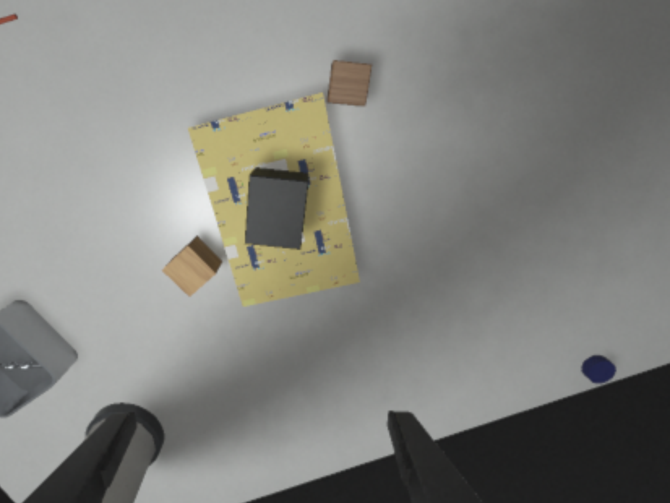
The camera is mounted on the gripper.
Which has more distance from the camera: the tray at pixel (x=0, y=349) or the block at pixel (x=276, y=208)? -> The tray.
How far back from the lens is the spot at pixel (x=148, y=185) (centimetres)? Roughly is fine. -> 41cm.
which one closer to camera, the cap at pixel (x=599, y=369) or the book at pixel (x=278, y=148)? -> The book.
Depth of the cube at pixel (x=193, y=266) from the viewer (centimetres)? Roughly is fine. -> 40cm.
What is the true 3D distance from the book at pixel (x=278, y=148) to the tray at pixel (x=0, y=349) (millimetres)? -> 387mm.
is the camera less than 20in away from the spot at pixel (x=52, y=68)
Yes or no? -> Yes.
